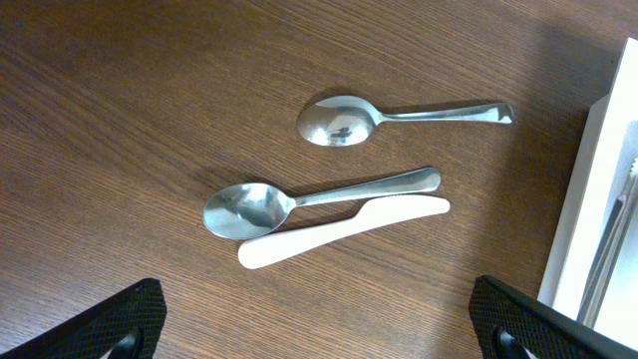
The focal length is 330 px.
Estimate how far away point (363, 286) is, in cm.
25.5
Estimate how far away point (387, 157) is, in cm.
27.1
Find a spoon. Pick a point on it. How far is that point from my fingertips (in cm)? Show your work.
Where the fingertips would meet: pixel (317, 294), depth ≈ 9.5 cm
Spoon: pixel (337, 123), depth ≈ 26.5 cm
Ahead = object depth − fingertip depth = 26.5 − 9.5 = 17.0 cm
Right of the fingertips ≈ 1.5 cm
Down from the fingertips ≈ -8.0 cm
Straight-line distance = √(ahead² + right² + down²) = √(17.0² + 1.5² + (-8.0)²) = 18.8 cm
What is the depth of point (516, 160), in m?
0.282
